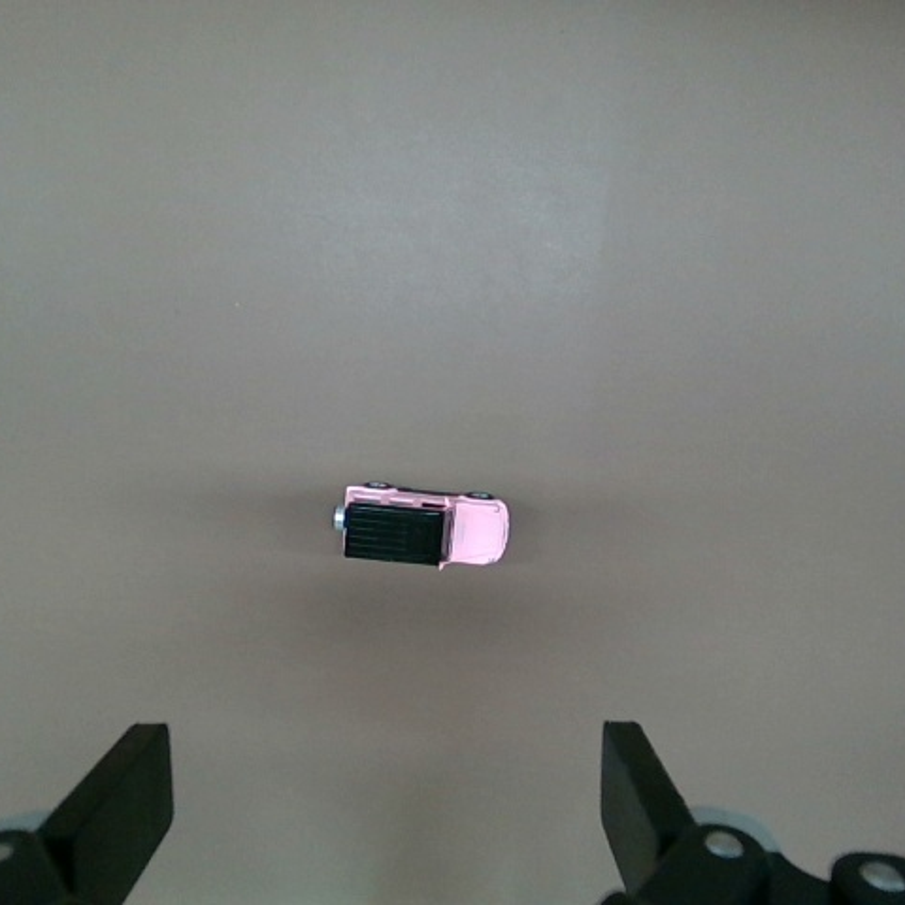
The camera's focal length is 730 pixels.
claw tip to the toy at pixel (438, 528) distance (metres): 0.36
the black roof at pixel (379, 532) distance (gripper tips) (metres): 0.36
